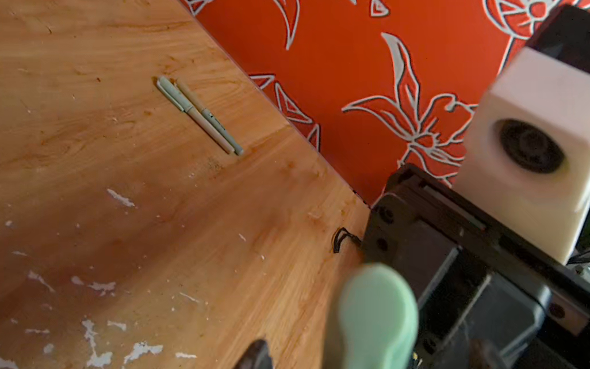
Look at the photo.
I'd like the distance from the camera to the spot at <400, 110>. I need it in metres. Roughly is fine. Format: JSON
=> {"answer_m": 0.75}
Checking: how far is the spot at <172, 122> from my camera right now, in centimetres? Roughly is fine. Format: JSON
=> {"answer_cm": 54}
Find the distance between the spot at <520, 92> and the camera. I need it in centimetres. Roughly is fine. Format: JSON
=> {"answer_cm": 9}
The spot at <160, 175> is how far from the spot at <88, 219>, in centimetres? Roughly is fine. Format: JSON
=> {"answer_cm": 10}
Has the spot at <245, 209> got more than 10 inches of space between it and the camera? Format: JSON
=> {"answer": true}
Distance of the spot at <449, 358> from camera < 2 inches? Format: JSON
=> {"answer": false}
